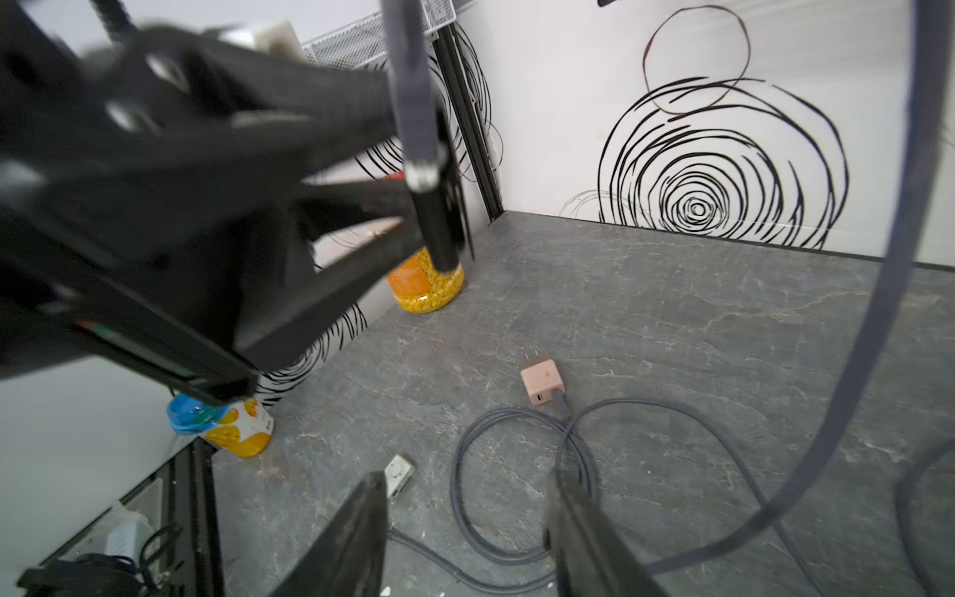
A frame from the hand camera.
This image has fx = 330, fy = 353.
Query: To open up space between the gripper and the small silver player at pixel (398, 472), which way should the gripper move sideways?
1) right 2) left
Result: 1
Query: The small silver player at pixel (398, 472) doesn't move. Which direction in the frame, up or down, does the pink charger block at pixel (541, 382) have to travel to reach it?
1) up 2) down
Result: 2
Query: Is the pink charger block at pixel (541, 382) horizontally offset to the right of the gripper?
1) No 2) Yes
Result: 2
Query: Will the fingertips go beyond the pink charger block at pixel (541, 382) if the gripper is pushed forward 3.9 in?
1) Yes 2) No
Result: 2
